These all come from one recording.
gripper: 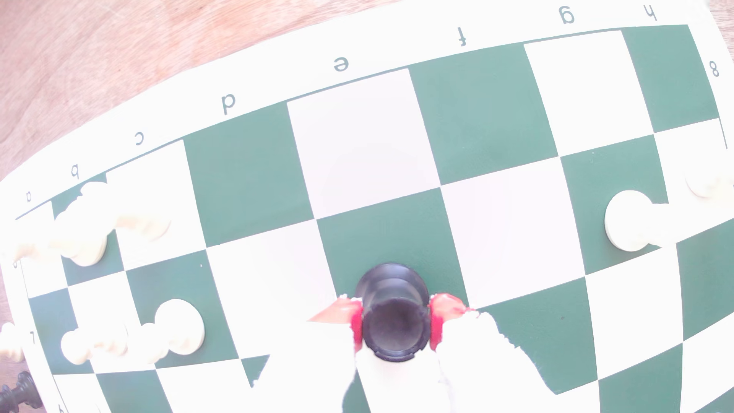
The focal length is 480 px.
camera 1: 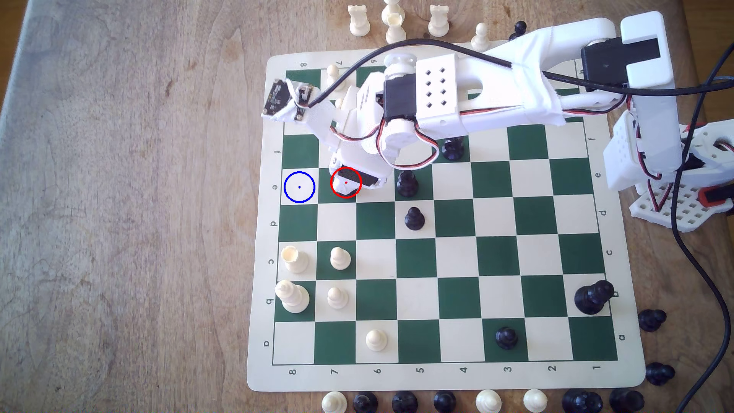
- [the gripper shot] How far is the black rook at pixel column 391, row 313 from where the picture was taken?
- 110 millimeters.
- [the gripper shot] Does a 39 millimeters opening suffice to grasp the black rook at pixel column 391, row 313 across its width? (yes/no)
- Yes.
